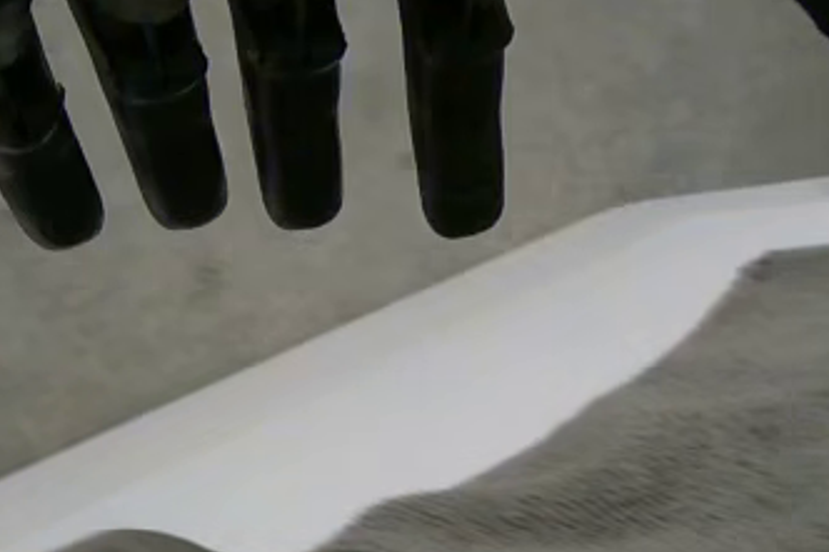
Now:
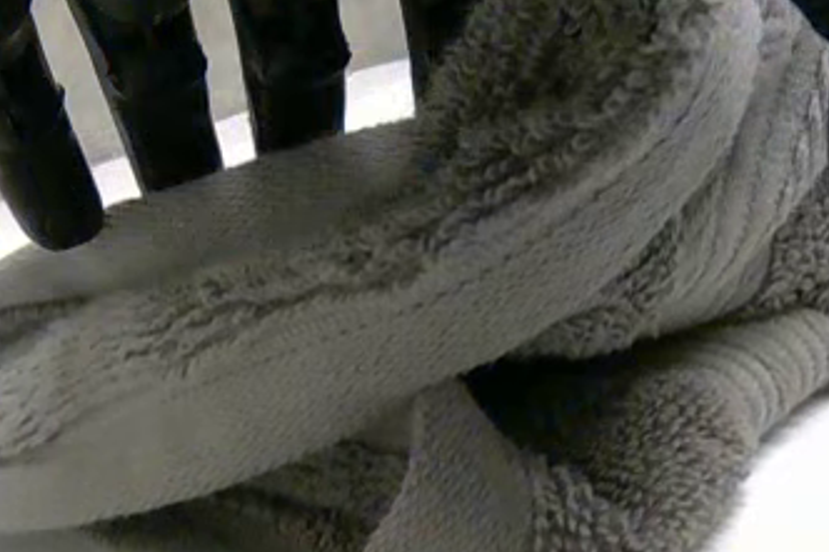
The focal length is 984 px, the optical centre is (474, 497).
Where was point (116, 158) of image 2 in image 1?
[381, 310]
